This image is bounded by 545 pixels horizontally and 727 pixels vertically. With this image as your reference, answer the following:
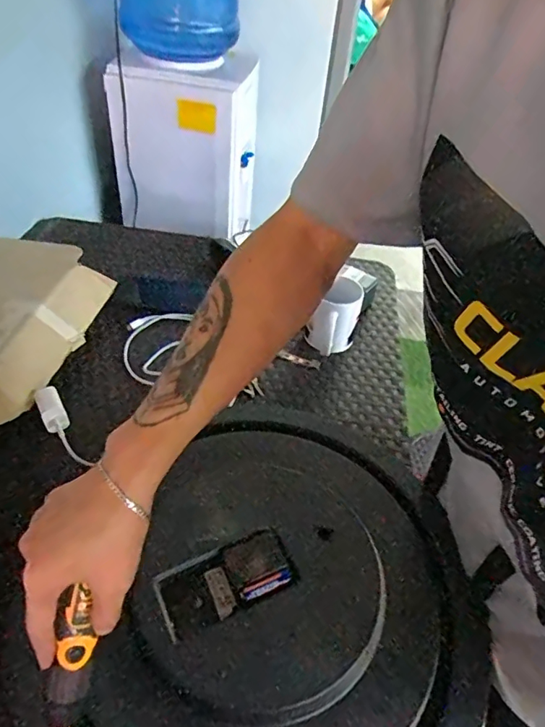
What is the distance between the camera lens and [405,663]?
448 mm

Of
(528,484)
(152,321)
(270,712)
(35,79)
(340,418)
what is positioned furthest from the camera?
(35,79)

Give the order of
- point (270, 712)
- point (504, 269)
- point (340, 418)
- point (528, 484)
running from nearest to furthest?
point (504, 269)
point (528, 484)
point (270, 712)
point (340, 418)

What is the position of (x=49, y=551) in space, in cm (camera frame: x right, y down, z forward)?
(-14.6, 12.3, 32.3)

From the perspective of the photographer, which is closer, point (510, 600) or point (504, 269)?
point (504, 269)

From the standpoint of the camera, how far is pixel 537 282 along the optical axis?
0.26 meters

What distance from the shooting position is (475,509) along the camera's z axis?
1.574 ft

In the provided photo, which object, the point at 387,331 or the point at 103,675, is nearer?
the point at 103,675

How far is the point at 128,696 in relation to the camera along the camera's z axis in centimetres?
41.5

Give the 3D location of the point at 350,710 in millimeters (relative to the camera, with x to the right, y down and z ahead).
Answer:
(66, 293, 419)

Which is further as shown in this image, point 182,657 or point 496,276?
point 182,657

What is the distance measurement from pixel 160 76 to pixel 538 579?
1112mm

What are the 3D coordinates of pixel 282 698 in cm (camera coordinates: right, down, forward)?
(0.9, 28.6, 42.2)

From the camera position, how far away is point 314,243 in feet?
1.21

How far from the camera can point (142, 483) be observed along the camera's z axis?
0.33 m

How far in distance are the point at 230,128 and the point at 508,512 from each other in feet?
3.29

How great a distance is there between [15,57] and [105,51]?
1.505ft

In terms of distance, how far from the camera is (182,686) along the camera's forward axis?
0.43 metres

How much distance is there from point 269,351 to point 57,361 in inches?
16.48

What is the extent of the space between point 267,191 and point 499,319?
132.3 centimetres

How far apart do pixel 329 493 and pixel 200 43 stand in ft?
3.27

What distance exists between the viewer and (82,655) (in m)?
0.36

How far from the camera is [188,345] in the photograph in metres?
0.36
